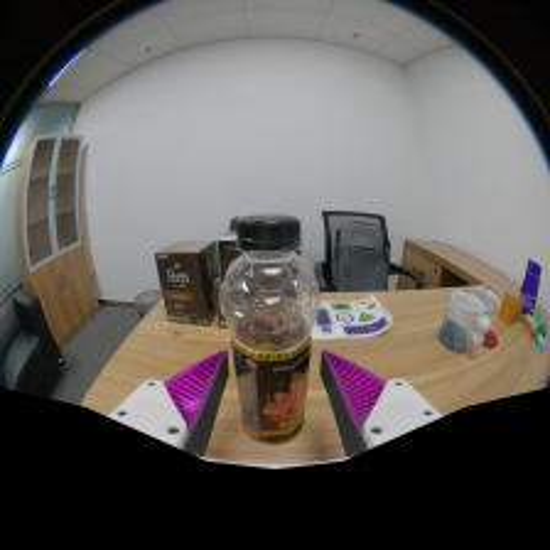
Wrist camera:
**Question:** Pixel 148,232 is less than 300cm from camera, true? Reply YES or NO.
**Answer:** YES

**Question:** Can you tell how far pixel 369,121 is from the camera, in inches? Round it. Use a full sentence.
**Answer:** Pixel 369,121 sits 49in from the camera.

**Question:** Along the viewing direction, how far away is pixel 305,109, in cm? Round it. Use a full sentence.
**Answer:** From where the picture was taken, pixel 305,109 is about 124cm away.

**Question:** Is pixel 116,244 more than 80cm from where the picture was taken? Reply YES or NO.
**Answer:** YES

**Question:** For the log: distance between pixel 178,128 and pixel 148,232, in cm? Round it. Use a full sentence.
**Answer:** The distance from pixel 178,128 to pixel 148,232 is 88cm.

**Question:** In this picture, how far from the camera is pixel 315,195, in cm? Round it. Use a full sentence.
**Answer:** The range from the camera to pixel 315,195 is 149cm.

